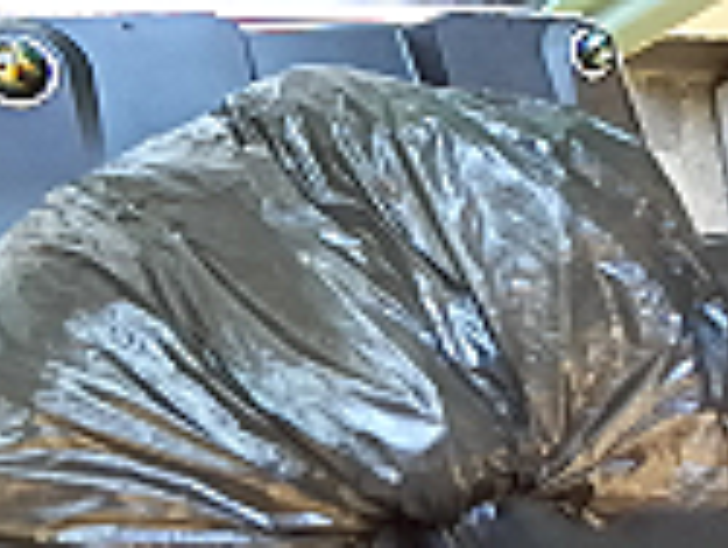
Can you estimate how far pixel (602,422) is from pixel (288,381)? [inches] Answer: 3 inches
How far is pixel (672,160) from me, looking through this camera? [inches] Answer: 39 inches
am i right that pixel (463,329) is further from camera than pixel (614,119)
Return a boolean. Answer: False
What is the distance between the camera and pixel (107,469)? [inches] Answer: 4 inches
